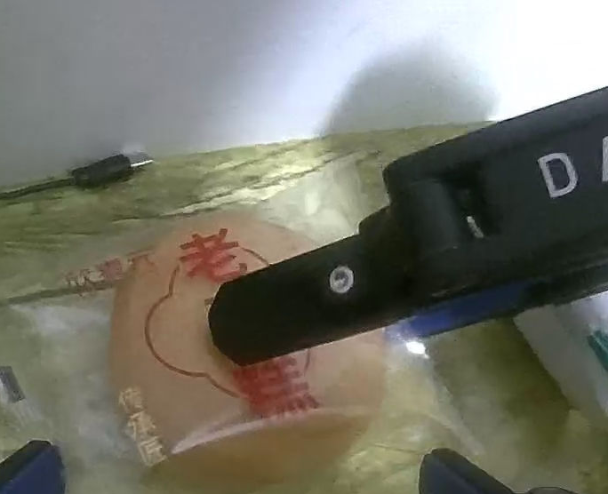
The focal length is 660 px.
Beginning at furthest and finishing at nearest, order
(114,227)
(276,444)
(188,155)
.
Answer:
(188,155)
(114,227)
(276,444)

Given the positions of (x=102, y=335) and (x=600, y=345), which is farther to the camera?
(x=600, y=345)

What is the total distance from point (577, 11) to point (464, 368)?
5.90 inches

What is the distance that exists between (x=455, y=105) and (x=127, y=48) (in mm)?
152

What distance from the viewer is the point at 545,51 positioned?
0.866 ft

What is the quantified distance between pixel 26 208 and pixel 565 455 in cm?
20.2

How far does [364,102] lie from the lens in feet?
0.811

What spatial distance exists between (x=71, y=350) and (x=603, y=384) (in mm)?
171

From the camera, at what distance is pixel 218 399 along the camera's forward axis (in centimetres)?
14.6

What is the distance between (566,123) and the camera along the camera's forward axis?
0.247 ft

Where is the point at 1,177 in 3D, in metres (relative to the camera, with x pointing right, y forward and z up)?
(-0.093, 0.191, 0.023)

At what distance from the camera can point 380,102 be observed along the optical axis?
25.0 centimetres

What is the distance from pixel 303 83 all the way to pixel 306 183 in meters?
0.037

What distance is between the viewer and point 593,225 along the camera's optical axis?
0.246 ft

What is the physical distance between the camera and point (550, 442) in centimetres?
21.9

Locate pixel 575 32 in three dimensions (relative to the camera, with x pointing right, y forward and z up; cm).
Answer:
(11.7, 25.8, 9.2)

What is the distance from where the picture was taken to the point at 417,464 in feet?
0.646

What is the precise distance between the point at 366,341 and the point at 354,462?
50mm

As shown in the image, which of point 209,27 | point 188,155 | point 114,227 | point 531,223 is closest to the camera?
point 531,223

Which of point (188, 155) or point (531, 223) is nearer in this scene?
point (531, 223)

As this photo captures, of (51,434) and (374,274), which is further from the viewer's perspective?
(51,434)

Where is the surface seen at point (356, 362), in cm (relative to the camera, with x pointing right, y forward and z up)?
(1.3, 15.8, -2.8)

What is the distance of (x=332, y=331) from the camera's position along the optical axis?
4.68 inches
